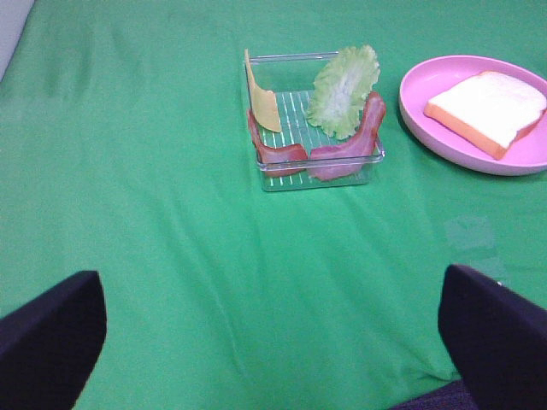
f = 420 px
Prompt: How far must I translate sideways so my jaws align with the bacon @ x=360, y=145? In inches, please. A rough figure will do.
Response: right 4 in

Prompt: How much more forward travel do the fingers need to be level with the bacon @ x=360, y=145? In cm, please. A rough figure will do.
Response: 35 cm

